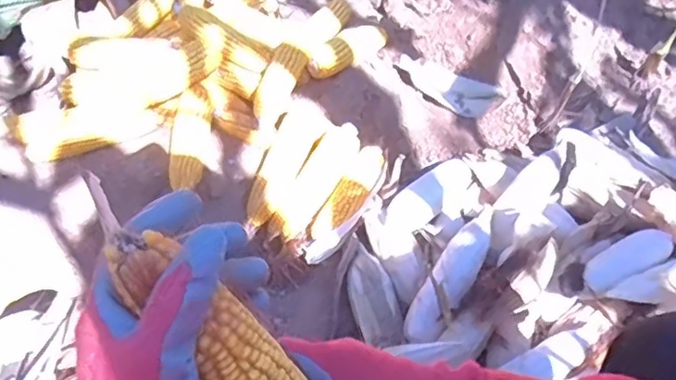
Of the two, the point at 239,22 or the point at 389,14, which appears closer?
the point at 239,22

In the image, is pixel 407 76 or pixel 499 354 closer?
pixel 499 354

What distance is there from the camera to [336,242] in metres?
0.85

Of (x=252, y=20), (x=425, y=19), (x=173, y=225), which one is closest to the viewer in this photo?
(x=173, y=225)

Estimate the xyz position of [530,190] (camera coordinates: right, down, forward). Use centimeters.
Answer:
(28.1, 0.1, 86.5)

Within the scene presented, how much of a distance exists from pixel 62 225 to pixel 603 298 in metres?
0.74

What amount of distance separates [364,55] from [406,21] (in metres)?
0.15

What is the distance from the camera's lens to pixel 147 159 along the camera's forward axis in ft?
2.95

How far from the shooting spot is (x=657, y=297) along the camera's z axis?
0.75 m

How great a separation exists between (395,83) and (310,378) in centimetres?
75.4

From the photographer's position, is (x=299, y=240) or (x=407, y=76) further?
(x=407, y=76)

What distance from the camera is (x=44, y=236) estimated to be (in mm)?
834

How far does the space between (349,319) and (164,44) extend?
20.62 inches

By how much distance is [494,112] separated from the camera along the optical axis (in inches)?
41.25

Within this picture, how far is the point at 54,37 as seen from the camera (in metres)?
1.03

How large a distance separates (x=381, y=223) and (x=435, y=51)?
422 mm

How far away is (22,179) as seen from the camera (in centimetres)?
86.5

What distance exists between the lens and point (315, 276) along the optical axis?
33.62 inches

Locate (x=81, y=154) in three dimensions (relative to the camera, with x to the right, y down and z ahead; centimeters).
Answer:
(-39.1, -5.4, 90.0)

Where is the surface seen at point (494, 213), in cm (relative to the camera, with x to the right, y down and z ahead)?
(22.1, 3.4, 83.9)

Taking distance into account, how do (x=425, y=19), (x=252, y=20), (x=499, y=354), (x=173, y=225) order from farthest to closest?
1. (x=425, y=19)
2. (x=252, y=20)
3. (x=499, y=354)
4. (x=173, y=225)

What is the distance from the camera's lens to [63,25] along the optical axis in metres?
1.05

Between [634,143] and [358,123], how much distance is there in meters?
0.47
